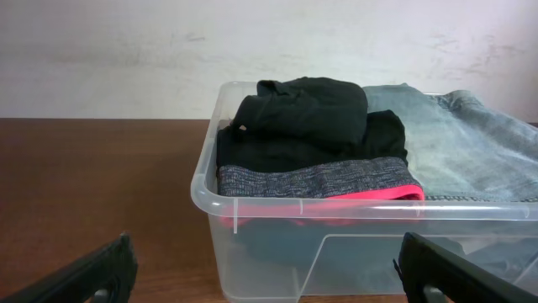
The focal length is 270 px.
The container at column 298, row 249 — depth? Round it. About 21 cm
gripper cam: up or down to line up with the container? Down
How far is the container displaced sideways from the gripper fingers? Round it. Right by 2 cm
